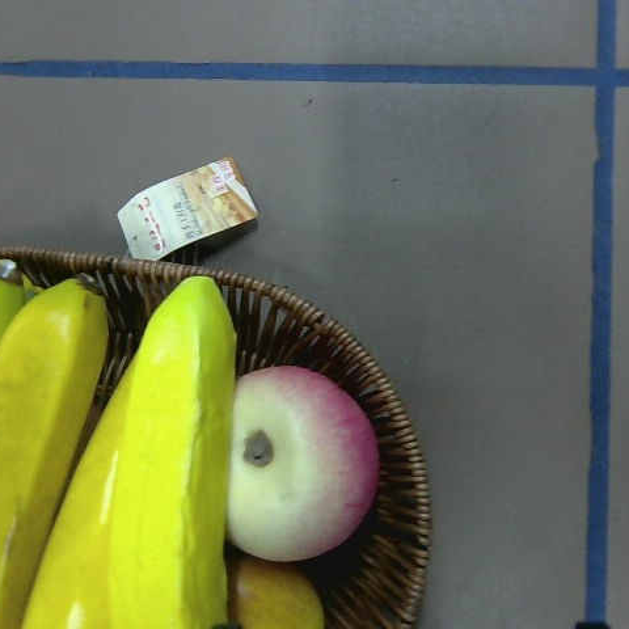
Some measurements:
What's the actual width across the pink-white apple near (303,467)? Tell me briefly.
Answer:
A grasp on the pink-white apple near (303,467) requires a jaw opening of about 6.1cm.
Give me the depth of the pink-white apple near (303,467). Tell me briefly.
Answer:
The pink-white apple near (303,467) lies at roughly 23.3cm from the camera.
